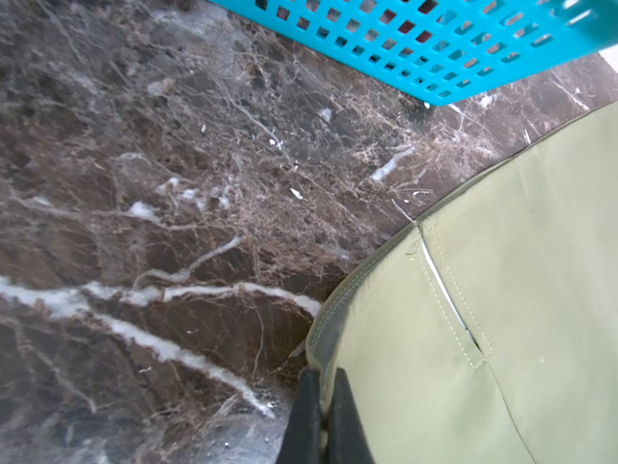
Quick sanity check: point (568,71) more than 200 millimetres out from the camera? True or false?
True

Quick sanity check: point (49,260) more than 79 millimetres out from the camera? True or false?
True

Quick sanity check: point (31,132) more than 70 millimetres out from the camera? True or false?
True

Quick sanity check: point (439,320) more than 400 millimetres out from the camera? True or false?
False

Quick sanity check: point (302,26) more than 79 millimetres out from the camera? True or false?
True

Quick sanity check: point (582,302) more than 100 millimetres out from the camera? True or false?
True

